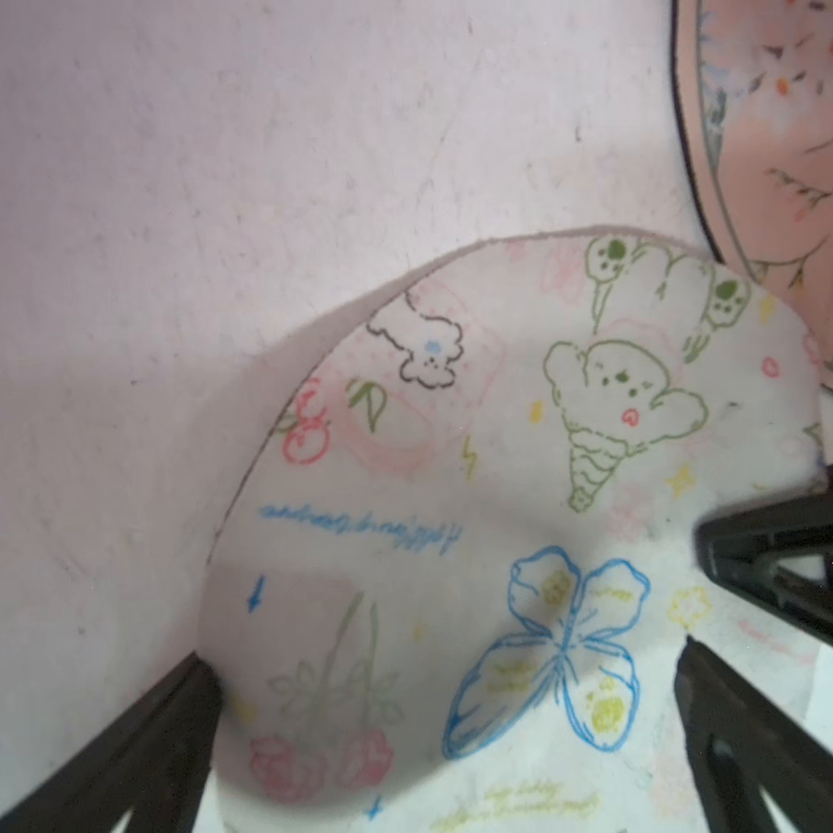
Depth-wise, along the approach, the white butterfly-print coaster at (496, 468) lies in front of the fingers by 1 in.
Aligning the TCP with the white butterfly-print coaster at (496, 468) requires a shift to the right.
